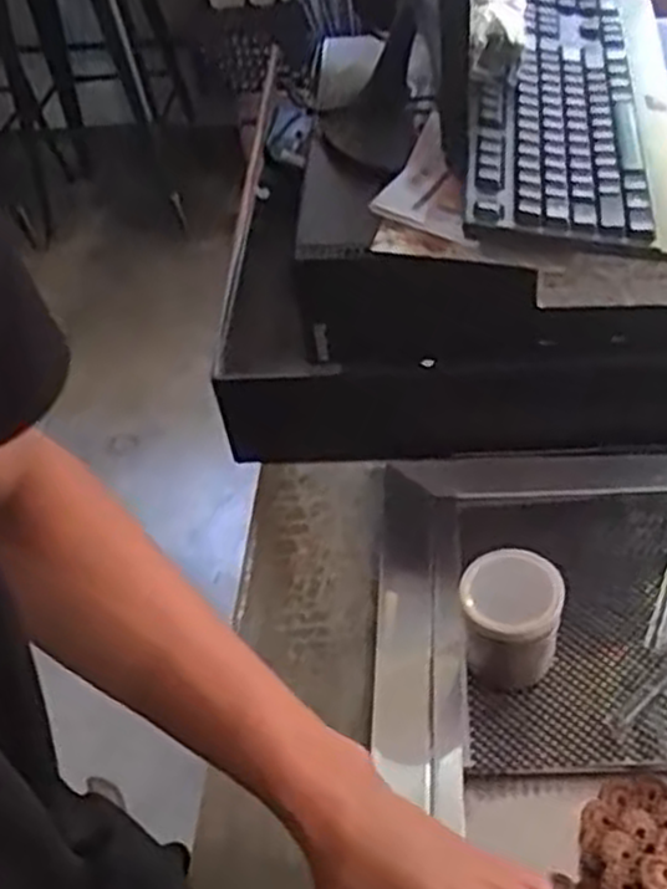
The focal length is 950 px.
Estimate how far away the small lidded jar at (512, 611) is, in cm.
65.1
